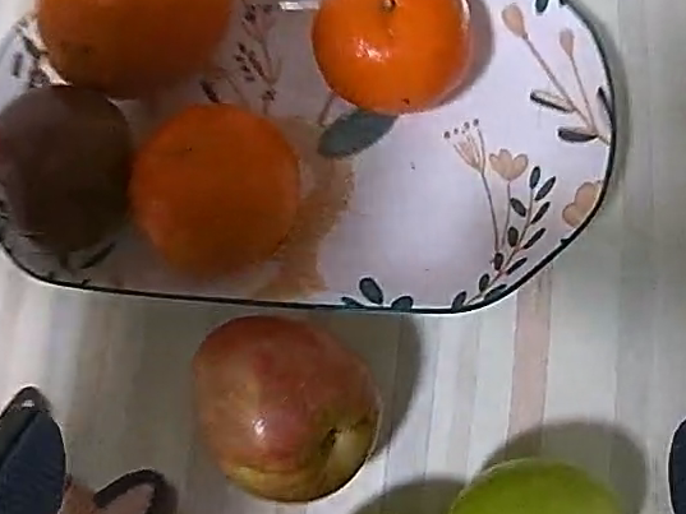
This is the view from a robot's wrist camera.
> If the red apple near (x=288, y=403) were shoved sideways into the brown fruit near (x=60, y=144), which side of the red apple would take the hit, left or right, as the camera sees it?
Left.
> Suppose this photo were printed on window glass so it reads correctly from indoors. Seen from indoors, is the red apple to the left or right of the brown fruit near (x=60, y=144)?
Right.
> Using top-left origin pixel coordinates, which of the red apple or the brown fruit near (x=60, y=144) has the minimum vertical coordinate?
The brown fruit.
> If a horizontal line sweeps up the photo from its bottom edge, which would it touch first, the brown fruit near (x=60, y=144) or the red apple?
The red apple.
